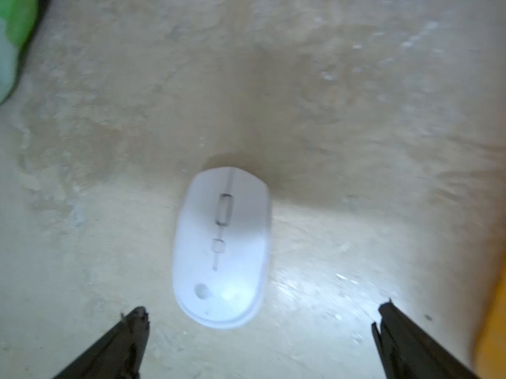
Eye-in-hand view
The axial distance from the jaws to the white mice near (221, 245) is 1.8 inches.
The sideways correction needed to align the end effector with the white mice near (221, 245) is 1.1 inches left.
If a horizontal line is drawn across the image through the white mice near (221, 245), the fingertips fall below it.
